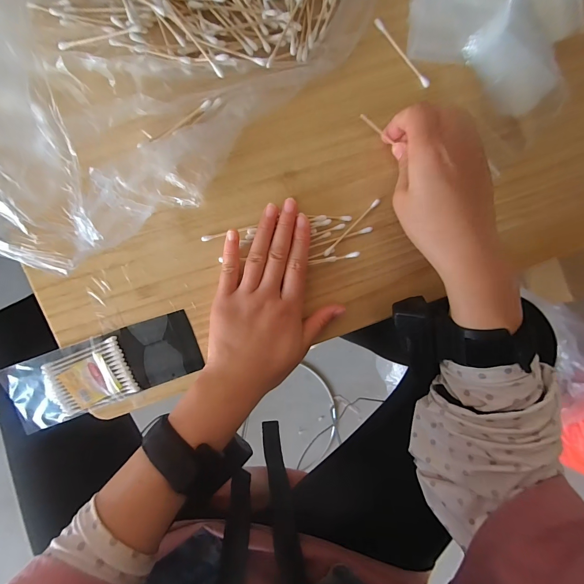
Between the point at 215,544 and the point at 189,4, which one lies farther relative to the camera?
the point at 215,544

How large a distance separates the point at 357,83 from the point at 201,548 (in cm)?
46.7

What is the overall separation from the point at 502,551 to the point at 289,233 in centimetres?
27.7

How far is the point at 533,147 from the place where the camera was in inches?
11.32

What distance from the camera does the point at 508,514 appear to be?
0.734ft

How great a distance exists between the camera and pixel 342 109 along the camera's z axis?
0.28 meters

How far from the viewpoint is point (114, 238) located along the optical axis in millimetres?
217

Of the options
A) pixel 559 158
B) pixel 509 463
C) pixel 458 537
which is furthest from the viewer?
pixel 559 158

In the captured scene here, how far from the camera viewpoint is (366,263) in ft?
0.98

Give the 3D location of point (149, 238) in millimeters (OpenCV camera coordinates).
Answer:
(-130, -48, 288)

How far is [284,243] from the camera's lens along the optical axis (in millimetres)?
275

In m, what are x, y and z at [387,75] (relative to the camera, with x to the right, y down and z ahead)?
(0.084, -0.191, 0.279)

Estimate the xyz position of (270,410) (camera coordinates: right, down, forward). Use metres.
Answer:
(-0.060, 0.326, 0.869)

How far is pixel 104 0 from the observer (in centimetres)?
25.6

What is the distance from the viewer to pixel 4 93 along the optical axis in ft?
0.64

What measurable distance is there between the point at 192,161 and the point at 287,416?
76.1 centimetres

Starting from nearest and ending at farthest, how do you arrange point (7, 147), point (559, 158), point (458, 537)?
1. point (7, 147)
2. point (458, 537)
3. point (559, 158)

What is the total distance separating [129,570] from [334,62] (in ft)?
1.35

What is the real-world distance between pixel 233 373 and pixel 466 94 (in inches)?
12.45

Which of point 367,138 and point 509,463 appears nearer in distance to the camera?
point 509,463

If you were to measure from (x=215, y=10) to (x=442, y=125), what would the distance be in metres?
0.21

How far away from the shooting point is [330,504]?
0.40 meters

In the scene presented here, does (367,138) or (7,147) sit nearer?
(7,147)
